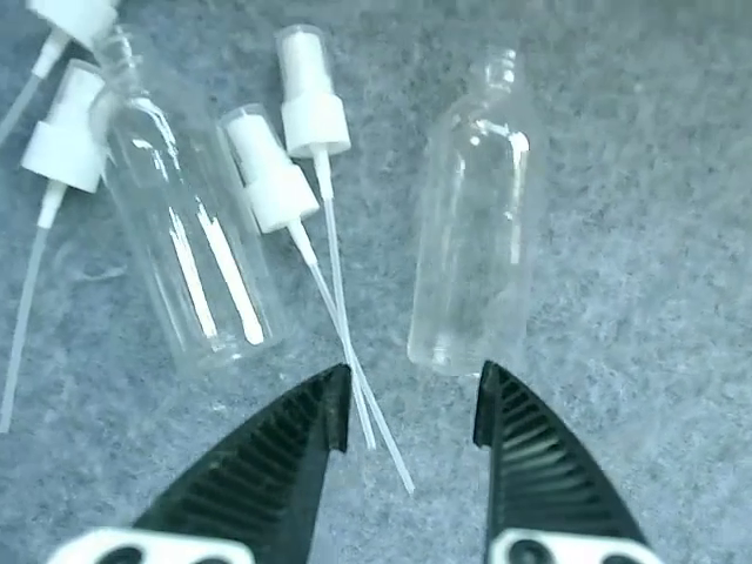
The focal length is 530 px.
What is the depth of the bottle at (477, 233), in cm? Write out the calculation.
True size ~ 12.7 cm
Opposite edges: (466, 373), (492, 54)
Size in pixels = sqrt((492 - 466)**2 + (373 - 54)**2) = 320 px
Depth = focal length * true size / size in pixels = 530 * 12.7 / 320 = 21.0 cm
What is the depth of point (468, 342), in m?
0.21
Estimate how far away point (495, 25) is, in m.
0.21
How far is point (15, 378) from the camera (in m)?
0.20
